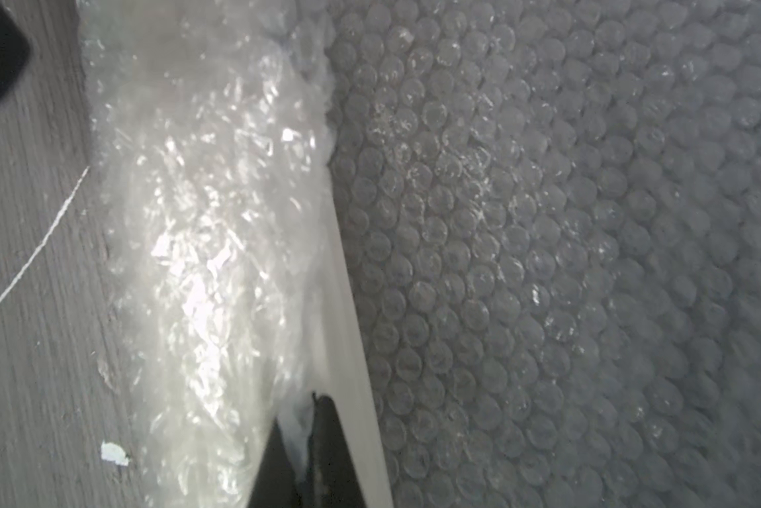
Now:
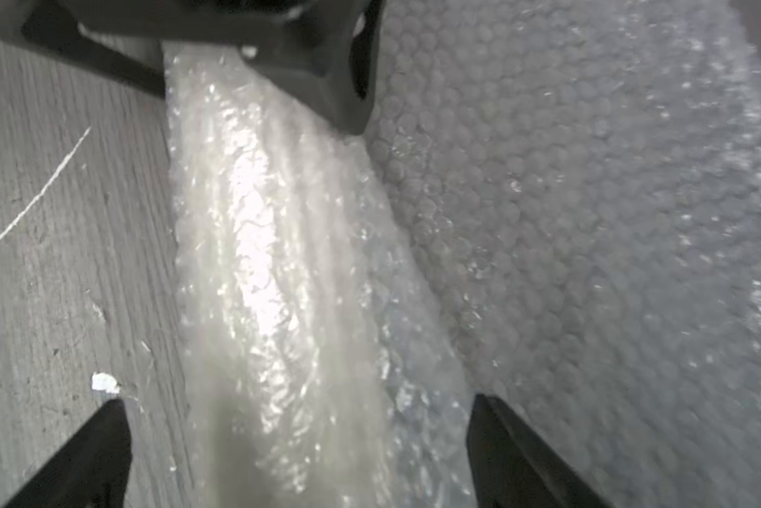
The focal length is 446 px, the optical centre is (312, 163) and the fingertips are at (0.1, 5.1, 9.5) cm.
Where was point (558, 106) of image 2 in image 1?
[680, 88]
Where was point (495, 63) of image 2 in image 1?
[582, 33]
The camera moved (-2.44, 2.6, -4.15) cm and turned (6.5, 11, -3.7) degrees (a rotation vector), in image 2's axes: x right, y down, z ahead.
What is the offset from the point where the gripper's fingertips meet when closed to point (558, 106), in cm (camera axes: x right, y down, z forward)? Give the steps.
In image 1: (680, 88)
Lens distortion: small
Corrected for the turn = (680, 88) rotated by (-6.5, -11, 3.7) degrees = (554, 163)
Parallax in y = 163 - 106 = 57 px
Pixels from centre = 163 - 163 = 0 px
Depth = (focal length * move down - pixels from centre * move ahead) / parallax = (446 * 2.6 - 0 * (-4.15)) / 57 = (1159.6 - 0) / 57 = 1159.6 / 57 = 20.3 cm
Right of the camera ~ 11.2 cm
Down from the camera ~ -2.4 cm
From the fingertips = (right, down, depth) - fingertips = (11.2, -2.4, 20.3) - (0.1, 5.1, 9.5) = (11.1, -7.5, 10.8) cm
Would the fingertips close on that exact spot? no
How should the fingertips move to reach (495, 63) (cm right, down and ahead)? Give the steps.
In image 1: (582, 33)
Lens distortion: small
Corrected for the turn = (582, 33) rotated by (-6.5, -11, 3.7) degrees = (477, 108)
Parallax in y = 108 - 63 = 45 px
Pixels from centre = 108 - 163 = -55 px
Depth = (focal length * move down - pixels from centre * move ahead) / parallax = (446 * 2.6 - (-55) * (-4.15)) / 45 = (1159.6 - 228.25) / 45 = 931.35 / 45 = 20.7 cm
Right of the camera ~ 8.5 cm
Down from the camera ~ -4.4 cm
From the fingertips = (right, down, depth) - fingertips = (8.5, -4.4, 20.7) - (0.1, 5.1, 9.5) = (8.4, -9.5, 11.2) cm
Would the fingertips close on that exact spot? no
